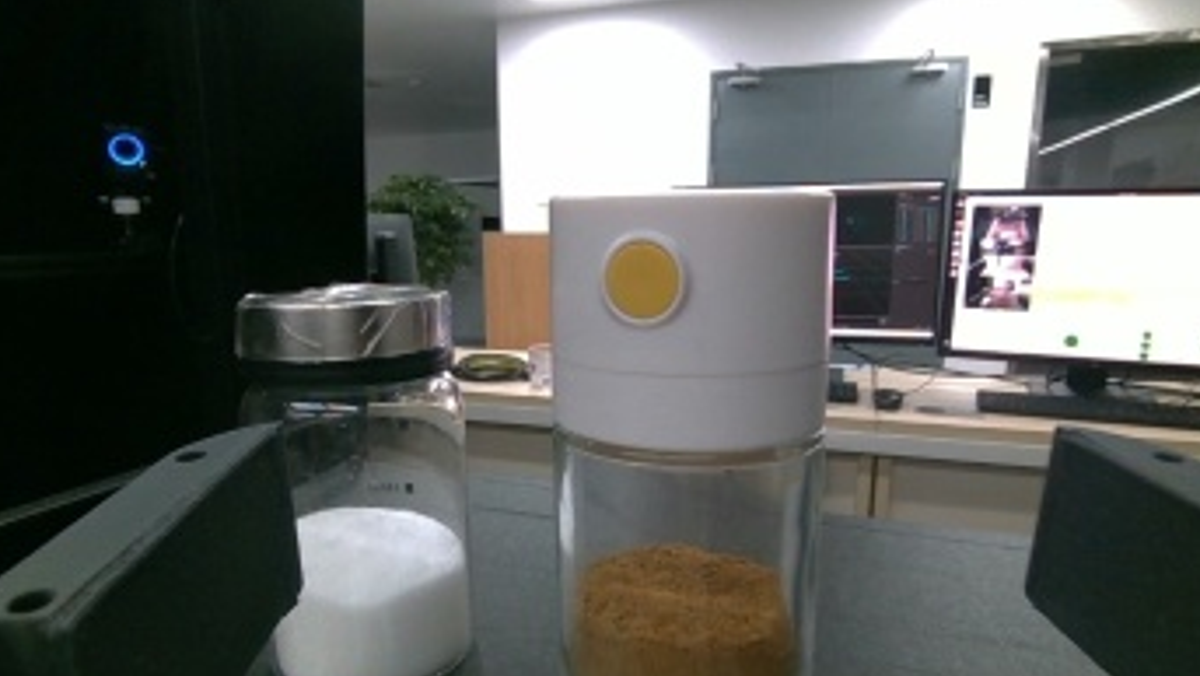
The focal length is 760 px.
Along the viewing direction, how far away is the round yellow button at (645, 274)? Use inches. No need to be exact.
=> Roughly 6 inches.
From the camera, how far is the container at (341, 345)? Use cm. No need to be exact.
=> Roughly 20 centimeters.
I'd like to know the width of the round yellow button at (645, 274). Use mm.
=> Roughly 15 millimeters.
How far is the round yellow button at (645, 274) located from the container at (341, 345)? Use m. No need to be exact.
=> Roughly 0.09 meters.
